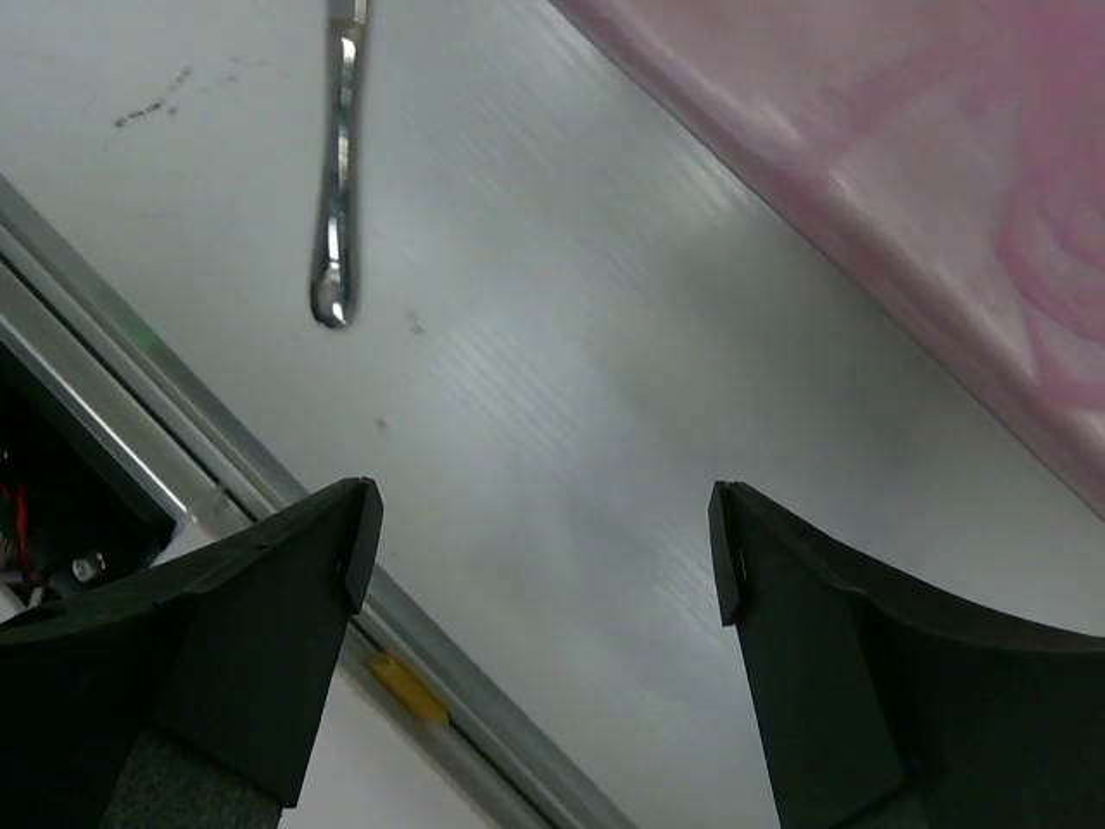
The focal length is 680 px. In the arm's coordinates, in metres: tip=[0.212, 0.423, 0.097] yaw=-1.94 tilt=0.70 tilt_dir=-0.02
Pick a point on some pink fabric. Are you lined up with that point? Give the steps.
Pink fabric: pixel (922, 133)
Where the gripper would land if lowered vertically: (618, 418)
Offset right in the image ≈ 0.082 m
Offset up in the image ≈ 0.083 m
Image right, in the arm's axes = (cos(yaw), sin(yaw)) = (cos(-1.94), sin(-1.94)) = (-0.361, -0.933)
Image up, in the arm's axes = (-sin(yaw), cos(yaw)) = (0.933, -0.361)
Move = offset right · image right + offset up · image up = 0.082 · (-0.361, -0.933) + 0.083 · (0.933, -0.361) = (0.048, -0.106) m
Target = tip + move = (0.212, 0.423) + (0.048, -0.106) = (0.260, 0.317) m
Length of the move = √(0.048² + (-0.106)²) = 0.116 m
Lined up (within 0.02 m)? 0.116 ≥ 0.02, so no
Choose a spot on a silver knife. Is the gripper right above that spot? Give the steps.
Silver knife: pixel (335, 277)
Where the gripper would land if lowered vertically: (618, 418)
Offset right in the image ≈ -0.101 m
Offset up in the image ≈ 0.045 m
Image right, in the arm's axes = (cos(yaw), sin(yaw)) = (cos(-1.94), sin(-1.94)) = (-0.361, -0.933)
Image up, in the arm's axes = (-sin(yaw), cos(yaw)) = (0.933, -0.361)
Move = offset right · image right + offset up · image up = -0.101 · (-0.361, -0.933) + 0.045 · (0.933, -0.361) = (0.078, 0.078) m
Target = tip + move = (0.212, 0.423) + (0.078, 0.078) = (0.290, 0.501) m
Length of the move = √(0.078² + 0.078²) = 0.110 m
Lined up (within 0.02 m)? 0.110 ≥ 0.02, so no
